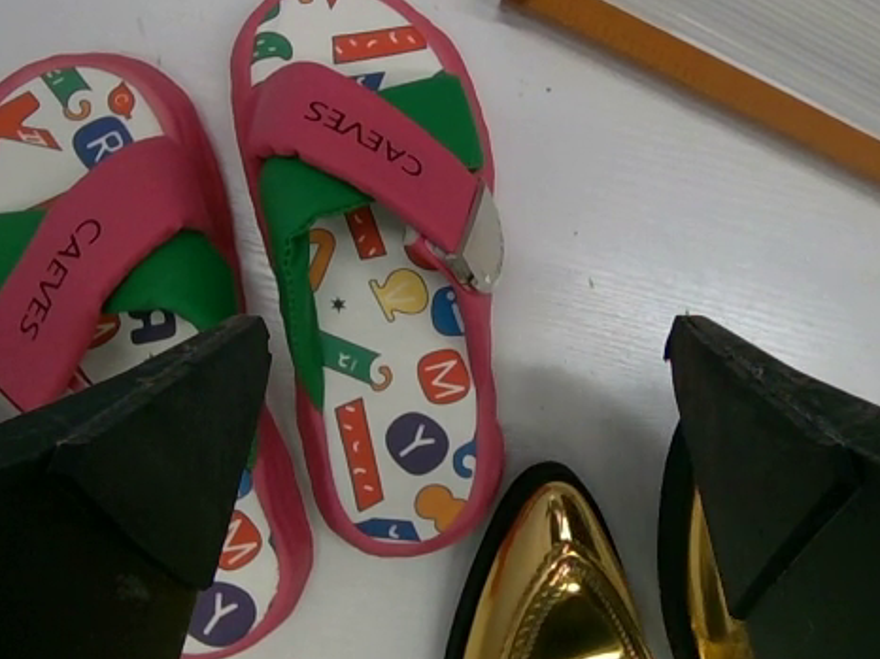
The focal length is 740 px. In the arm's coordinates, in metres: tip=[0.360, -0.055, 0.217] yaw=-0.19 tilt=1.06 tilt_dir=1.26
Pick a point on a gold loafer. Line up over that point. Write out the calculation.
Gold loafer: at (548, 616)
Spot straight below the gripper: (405, 348)
Offset right in the picture: about 0.059 m
Offset up in the picture: about -0.110 m
Picture right, in the arm's axes = (cos(yaw), sin(yaw)) = (cos(-0.19), sin(-0.19)) = (0.982, -0.189)
Picture up, in the arm's axes = (-sin(yaw), cos(yaw)) = (0.189, 0.982)
Move = offset right * picture right + offset up * picture up = 0.059 * (0.982, -0.189) + (-0.110) * (0.189, 0.982) = (0.037, -0.119) m
Goal = tip + move = (0.360, -0.055) + (0.037, -0.119) = (0.397, -0.174) m
Distance to move = sqrt(0.037^2 + (-0.119)^2) = 0.125 m
Lined up before moving (within 0.02 m)? 0.125 >= 0.02, so no
